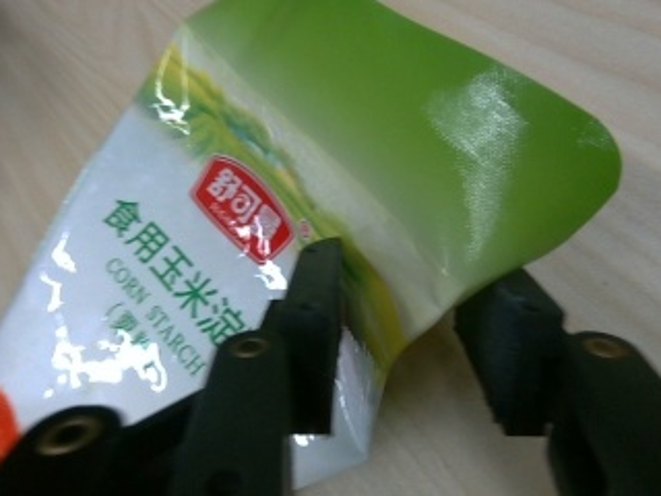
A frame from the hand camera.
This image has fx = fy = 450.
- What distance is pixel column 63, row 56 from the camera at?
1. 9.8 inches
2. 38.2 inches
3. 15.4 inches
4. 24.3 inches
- 1. 9.8 inches
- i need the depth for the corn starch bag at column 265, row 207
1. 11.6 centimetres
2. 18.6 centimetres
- 1. 11.6 centimetres
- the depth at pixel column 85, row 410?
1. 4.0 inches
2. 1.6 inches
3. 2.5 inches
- 3. 2.5 inches
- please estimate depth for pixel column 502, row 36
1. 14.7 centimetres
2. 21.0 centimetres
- 1. 14.7 centimetres
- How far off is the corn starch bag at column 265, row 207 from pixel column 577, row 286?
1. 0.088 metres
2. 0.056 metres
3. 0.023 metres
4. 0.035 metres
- 1. 0.088 metres
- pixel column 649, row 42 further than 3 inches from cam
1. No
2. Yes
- 2. Yes
